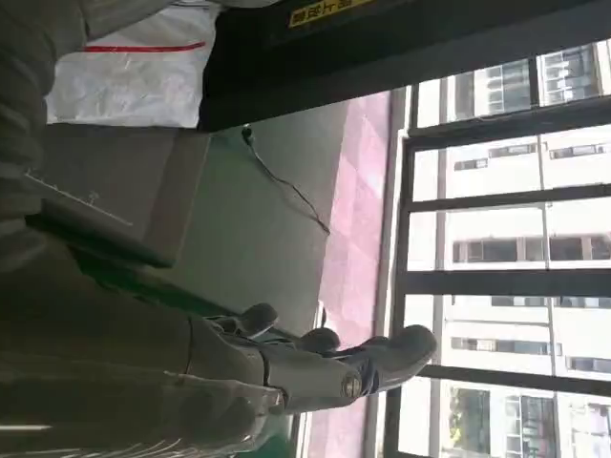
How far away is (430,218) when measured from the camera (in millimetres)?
2432

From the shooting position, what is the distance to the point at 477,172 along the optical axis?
2.454 m

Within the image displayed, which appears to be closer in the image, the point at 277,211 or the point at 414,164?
the point at 277,211

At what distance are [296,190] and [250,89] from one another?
0.893ft

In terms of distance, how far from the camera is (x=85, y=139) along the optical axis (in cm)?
31.7

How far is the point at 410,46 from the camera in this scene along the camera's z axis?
29.4 cm

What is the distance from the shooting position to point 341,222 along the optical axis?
185.5cm

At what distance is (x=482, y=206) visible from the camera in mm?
2290

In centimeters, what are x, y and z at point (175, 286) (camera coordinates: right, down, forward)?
(-12.7, 5.7, 41.0)

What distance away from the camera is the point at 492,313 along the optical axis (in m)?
2.202

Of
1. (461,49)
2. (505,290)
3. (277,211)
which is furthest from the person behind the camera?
(505,290)

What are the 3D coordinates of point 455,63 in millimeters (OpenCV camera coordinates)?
(109, -120, 294)

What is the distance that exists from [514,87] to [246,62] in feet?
7.797

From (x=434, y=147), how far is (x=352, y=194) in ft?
2.748

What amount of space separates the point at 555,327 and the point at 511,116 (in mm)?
1180

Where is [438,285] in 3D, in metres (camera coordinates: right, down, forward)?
(0.726, 0.309, 2.213)

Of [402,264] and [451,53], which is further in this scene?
[402,264]

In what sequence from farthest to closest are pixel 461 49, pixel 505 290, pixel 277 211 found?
pixel 505 290, pixel 277 211, pixel 461 49

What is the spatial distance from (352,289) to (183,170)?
5.269 ft

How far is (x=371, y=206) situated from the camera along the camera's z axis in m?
2.167

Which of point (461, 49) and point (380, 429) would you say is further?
point (380, 429)

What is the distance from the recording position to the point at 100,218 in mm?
325

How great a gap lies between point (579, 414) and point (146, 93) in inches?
89.18
